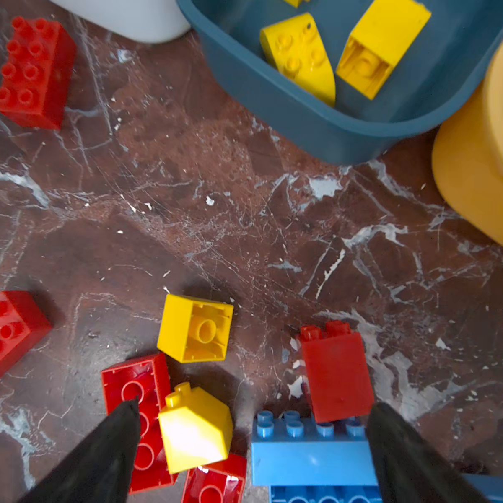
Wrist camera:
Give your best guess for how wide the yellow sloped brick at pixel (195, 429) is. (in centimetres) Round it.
approximately 4 centimeters
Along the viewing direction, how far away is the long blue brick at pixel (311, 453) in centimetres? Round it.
approximately 15 centimeters
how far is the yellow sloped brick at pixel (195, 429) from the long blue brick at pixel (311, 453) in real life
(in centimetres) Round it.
approximately 6 centimeters
